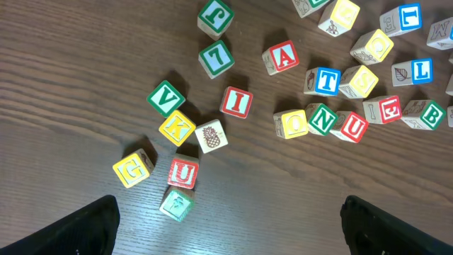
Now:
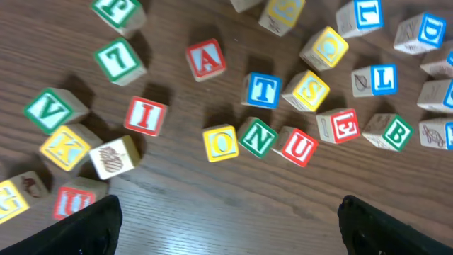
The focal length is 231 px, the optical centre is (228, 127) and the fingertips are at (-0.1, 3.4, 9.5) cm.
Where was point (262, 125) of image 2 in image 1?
[326, 109]
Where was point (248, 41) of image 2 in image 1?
[309, 41]
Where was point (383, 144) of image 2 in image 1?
[420, 124]
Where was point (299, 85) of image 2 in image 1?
[355, 76]
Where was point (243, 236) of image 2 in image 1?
[303, 202]
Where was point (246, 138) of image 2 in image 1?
[314, 119]
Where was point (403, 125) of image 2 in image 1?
[437, 108]
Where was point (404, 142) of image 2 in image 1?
[438, 123]
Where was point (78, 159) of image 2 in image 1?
[186, 137]
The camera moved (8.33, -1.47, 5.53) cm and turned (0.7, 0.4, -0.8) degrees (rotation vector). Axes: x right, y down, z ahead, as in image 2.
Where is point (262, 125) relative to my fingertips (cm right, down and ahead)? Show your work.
Match in image 1: (326, 109)
Lens distortion: small
Corrected for the turn = (326, 109) rotated by (-0.7, -0.4, 0.8) degrees = (324, 113)
Shift in x = 324 - 262 = 62 px
Pixels from centre = 324 - 228 = 96 px
Depth = (focal length * move right - pixels from centre * move ahead) / shift = (231 * 8.33 - 96 * 5.53) / 62 = (1924.23 - 530.88) / 62 = 1393.35 / 62 = 22.5 cm
Right of the camera = (x - centre x) * depth / focal length = (262 - 228) * 22.5 / 231 = 3.3 cm
Down from the camera = (y - centre y) * depth / focal length = (125 - 127) * 22.5 / 231 = -0.2 cm
From the fingertips = (right, down, depth) - fingertips = (3.3, -0.2, 22.5) - (-0.1, 3.4, 9.5) = (3.4, -3.6, 13.0) cm
Between the fingers? no
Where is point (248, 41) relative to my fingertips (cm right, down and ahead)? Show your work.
Match in image 1: (309, 41)
Lens distortion: small
Corrected for the turn = (309, 41) rotated by (-0.7, -0.4, 0.8) degrees = (308, 46)
Shift in x = 308 - 248 = 60 px
Pixels from centre = 308 - 228 = 80 px
Depth = (focal length * move right - pixels from centre * move ahead) / shift = (231 * 8.33 - 80 * 5.53) / 60 = (1924.23 - 442.4) / 60 = 1481.83 / 60 = 24.7 cm
Right of the camera = (x - centre x) * depth / focal length = (248 - 228) * 24.7 / 231 = 2.1 cm
Down from the camera = (y - centre y) * depth / focal length = (41 - 127) * 24.7 / 231 = -9.2 cm
From the fingertips = (right, down, depth) - fingertips = (2.1, -9.2, 24.7) - (-0.1, 3.4, 9.5) = (2.2, -12.6, 15.2) cm
Between the fingers? no
